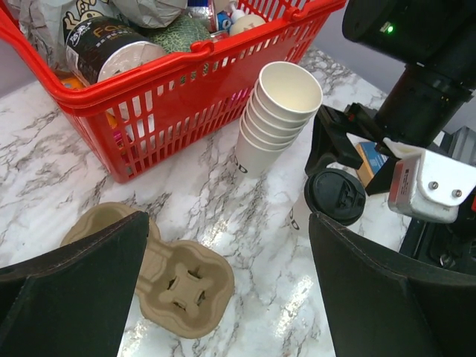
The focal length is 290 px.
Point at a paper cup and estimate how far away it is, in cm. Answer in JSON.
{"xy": [290, 92], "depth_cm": 41.5}
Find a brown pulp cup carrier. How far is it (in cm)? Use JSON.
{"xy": [186, 282], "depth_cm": 39.9}
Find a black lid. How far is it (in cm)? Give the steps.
Pixel: (335, 193)
Edge pixels: (306, 182), (364, 206)
Apparent size = √((364 − 306)² + (206 − 182)²) = 63 px
True size ≈ 8.5 cm
Depth = focal length × true size ÷ apparent size = 290 × 8.5 ÷ 63 = 39.1 cm
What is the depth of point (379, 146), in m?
0.25
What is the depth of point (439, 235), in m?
0.55
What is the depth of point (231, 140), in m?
0.56
